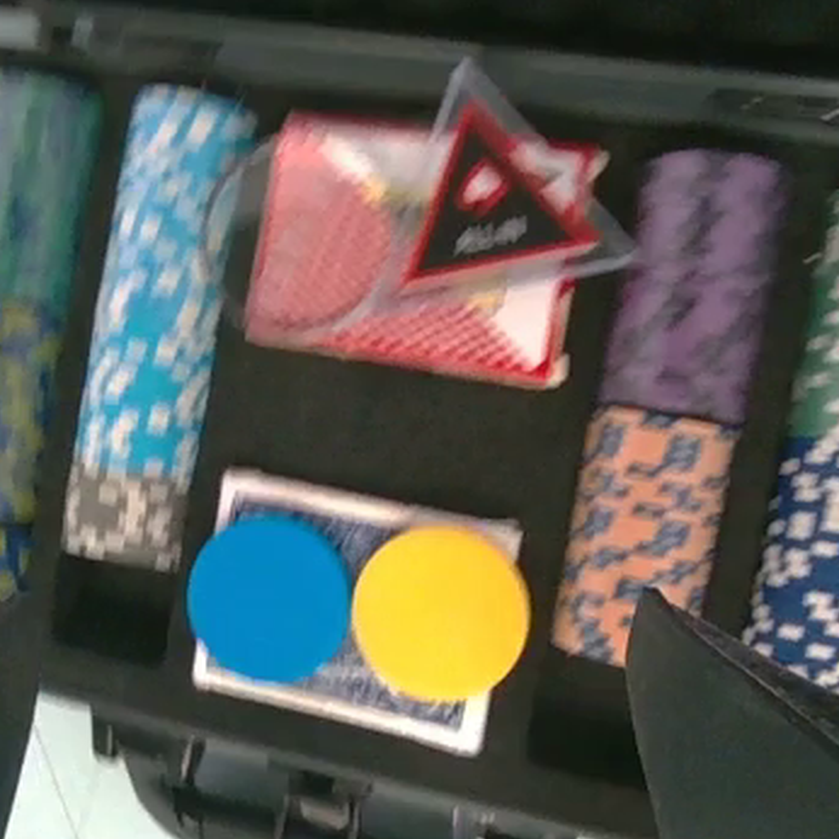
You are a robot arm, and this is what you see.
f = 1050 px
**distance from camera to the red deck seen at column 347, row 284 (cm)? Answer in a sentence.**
Measured from the camera, the red deck seen at column 347, row 284 is 30.3 centimetres away.

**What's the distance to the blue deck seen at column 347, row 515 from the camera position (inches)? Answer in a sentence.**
From the lens, the blue deck seen at column 347, row 515 is about 12.1 inches away.

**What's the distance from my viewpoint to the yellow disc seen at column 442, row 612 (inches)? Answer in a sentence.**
From the viewpoint of this photo, the yellow disc seen at column 442, row 612 is 11.7 inches away.

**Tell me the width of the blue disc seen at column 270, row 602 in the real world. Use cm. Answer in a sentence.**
To grasp the blue disc seen at column 270, row 602, the gripper must open about 5.0 centimetres.

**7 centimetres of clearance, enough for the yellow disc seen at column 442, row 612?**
Yes

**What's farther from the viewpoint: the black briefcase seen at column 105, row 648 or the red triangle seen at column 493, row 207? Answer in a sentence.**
Looking at the black briefcase seen at column 105, row 648 and the red triangle seen at column 493, row 207, the one further back is the black briefcase.

